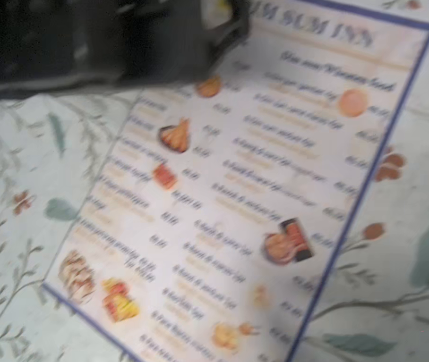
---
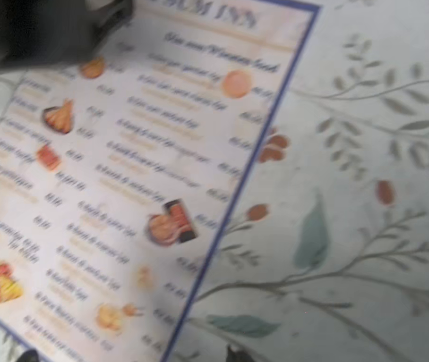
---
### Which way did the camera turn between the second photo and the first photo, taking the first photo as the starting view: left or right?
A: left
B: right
B

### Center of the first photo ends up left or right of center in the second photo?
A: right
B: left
B

